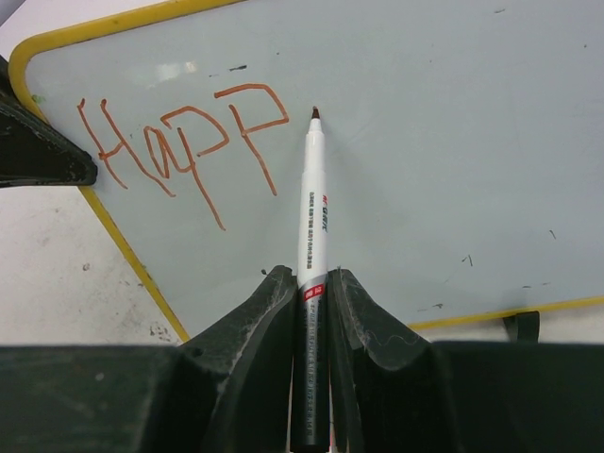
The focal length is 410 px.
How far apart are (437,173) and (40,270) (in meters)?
0.36

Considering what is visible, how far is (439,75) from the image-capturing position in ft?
0.53

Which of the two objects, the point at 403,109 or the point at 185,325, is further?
the point at 185,325

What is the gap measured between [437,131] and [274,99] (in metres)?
0.07

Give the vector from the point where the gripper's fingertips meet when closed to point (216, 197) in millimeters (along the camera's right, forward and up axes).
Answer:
(-45, 52, 32)

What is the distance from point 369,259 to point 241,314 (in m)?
0.14

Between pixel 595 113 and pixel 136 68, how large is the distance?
194mm

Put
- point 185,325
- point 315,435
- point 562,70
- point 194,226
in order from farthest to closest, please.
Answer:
point 185,325 > point 194,226 > point 562,70 > point 315,435

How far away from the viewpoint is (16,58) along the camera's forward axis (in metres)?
0.16

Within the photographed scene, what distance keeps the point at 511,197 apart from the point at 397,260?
0.220 ft

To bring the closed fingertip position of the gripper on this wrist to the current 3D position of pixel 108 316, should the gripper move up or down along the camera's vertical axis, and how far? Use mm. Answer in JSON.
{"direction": "down", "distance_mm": 56}

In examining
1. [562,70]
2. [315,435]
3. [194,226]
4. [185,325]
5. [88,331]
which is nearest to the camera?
[315,435]

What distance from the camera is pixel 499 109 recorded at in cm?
17.0

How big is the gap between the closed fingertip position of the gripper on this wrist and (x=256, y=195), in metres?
0.07

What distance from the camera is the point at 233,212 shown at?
20.8 centimetres

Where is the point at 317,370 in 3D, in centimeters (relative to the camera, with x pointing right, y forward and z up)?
(0.4, 10.9, -3.8)

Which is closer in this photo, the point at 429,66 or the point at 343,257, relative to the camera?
the point at 429,66

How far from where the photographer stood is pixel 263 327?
86mm

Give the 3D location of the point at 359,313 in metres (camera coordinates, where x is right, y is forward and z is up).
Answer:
(0.013, 0.095, -0.020)

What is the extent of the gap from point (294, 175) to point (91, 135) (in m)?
0.09

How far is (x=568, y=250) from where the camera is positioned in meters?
0.22

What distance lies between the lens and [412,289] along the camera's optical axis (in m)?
0.24

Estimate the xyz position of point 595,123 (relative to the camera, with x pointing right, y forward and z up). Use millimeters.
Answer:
(130, 173, 46)

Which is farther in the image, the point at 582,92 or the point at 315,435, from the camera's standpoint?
the point at 582,92

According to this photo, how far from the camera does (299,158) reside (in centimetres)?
18.7

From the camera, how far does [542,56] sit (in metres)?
0.16

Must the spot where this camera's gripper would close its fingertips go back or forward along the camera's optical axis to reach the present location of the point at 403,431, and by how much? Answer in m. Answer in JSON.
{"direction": "back", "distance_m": 0.109}
